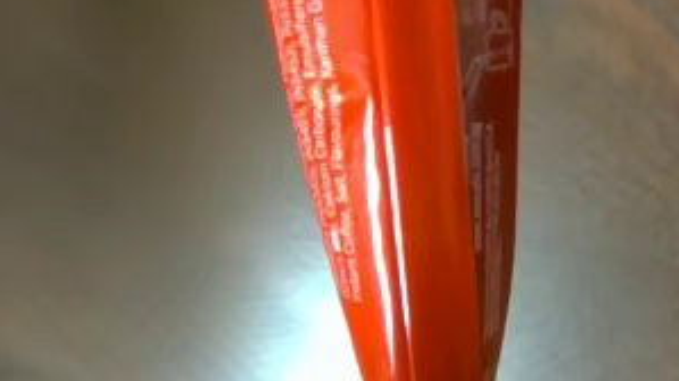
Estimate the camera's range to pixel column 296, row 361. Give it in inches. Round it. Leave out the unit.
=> 9
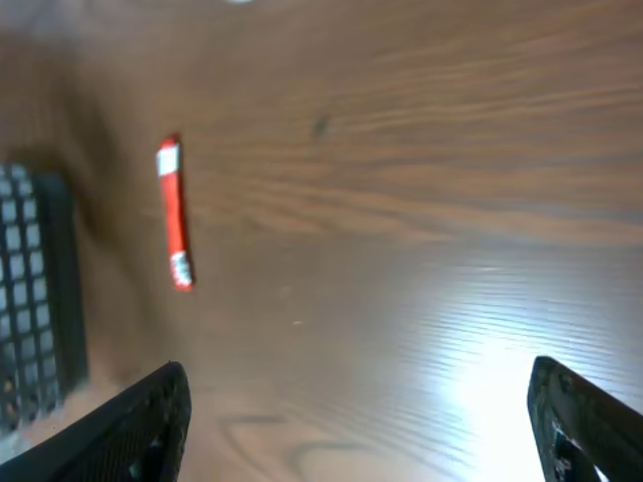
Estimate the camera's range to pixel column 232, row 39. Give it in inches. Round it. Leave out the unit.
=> 15
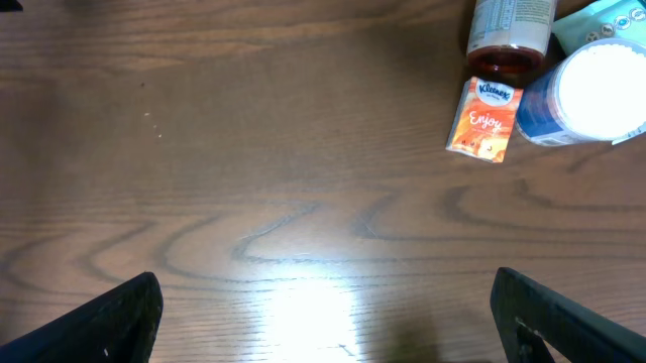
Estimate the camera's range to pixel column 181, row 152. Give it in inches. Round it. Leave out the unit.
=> 15
